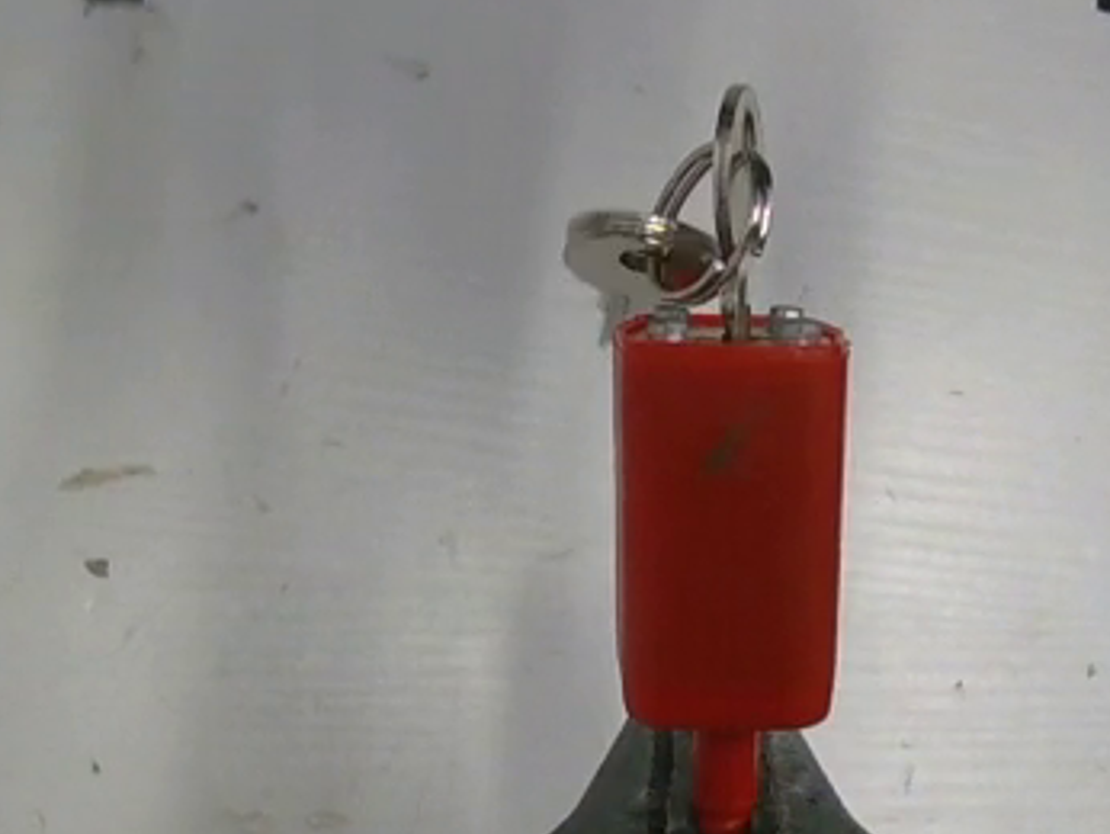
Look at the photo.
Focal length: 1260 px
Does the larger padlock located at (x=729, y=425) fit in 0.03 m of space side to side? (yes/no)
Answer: Yes.
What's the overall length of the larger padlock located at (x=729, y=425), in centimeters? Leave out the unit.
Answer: 3.0
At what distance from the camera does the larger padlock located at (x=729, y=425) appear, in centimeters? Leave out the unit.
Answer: 9.3
